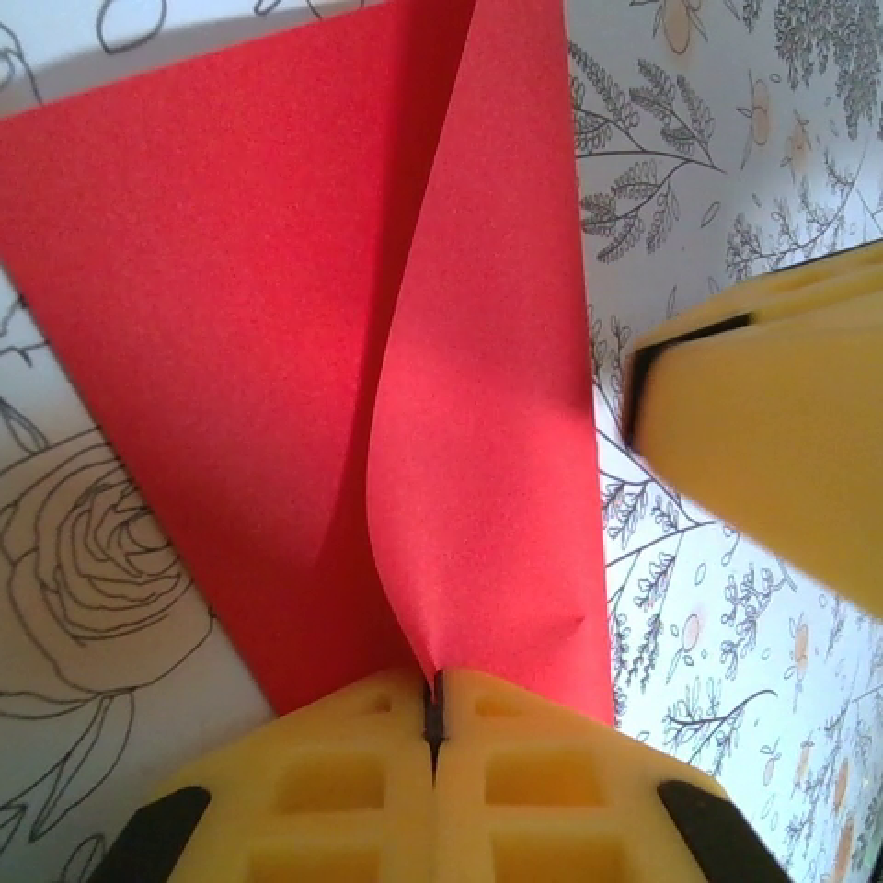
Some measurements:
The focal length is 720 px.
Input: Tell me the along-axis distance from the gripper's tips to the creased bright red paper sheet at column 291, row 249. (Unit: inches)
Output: 0.3in.
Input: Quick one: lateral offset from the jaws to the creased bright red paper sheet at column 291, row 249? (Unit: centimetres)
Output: 1.5cm to the left.
